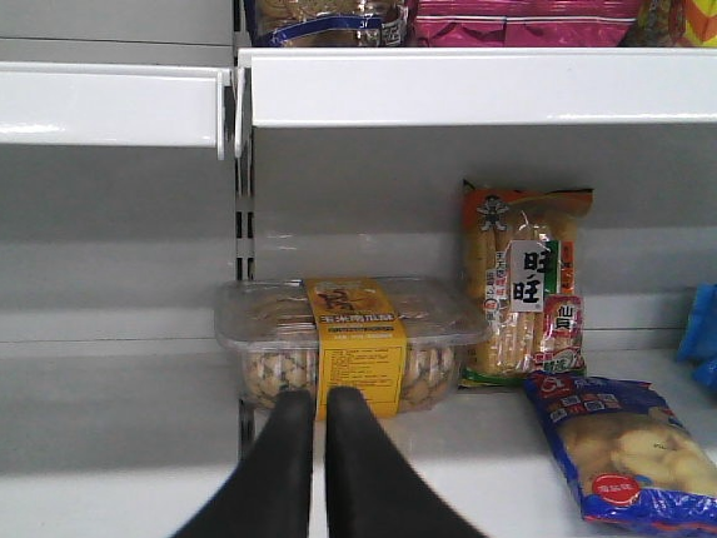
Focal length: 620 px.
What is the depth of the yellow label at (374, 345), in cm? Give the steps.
Physical size ≈ 7.1 cm
Opposite edges: (320, 350), (406, 343)
Size in the image = sqrt((406 - 320)^2 + (350 - 343)^2) = 86 px
Depth = focal length * physical size / size in the image = 620 * 7.1 / 86 = 51.2 cm
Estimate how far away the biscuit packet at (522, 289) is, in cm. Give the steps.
Physical size ≈ 18.7 cm
Opposite edges: (519, 381), (527, 191)
Size in the image = sqrt((527 - 519)^2 + (381 - 191)^2) = 190 px
Depth = focal length * physical size / size in the image = 620 * 18.7 / 190 = 61.0 cm
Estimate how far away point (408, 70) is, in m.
0.253
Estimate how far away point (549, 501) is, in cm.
45.9
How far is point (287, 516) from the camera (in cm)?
7.5
